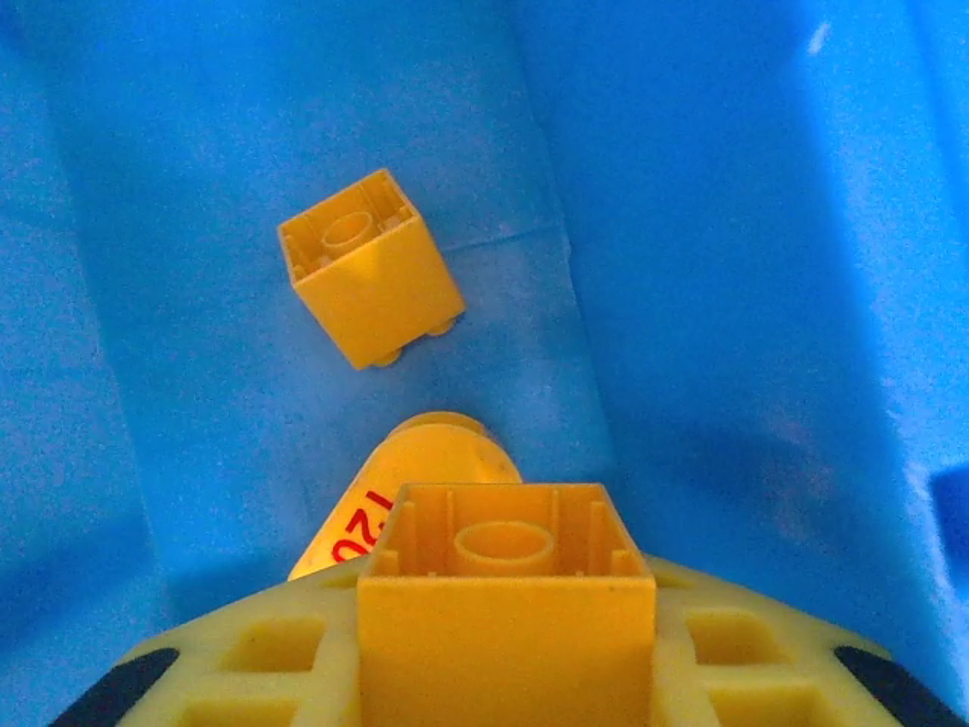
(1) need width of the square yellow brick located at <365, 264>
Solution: 0.031 m
